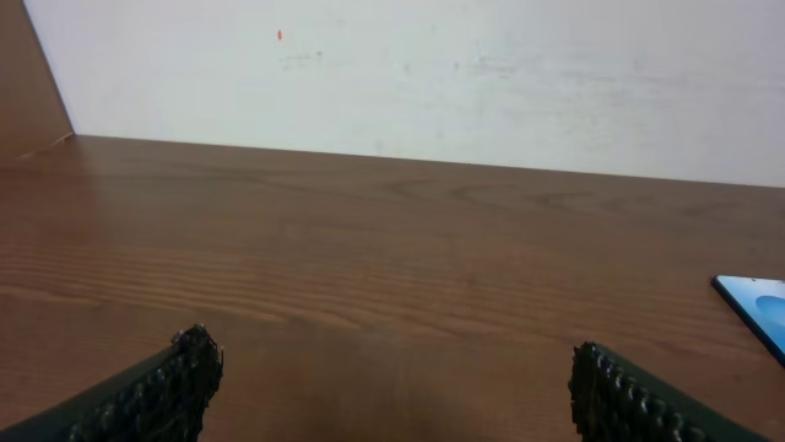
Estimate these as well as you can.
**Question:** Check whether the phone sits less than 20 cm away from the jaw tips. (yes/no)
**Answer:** no

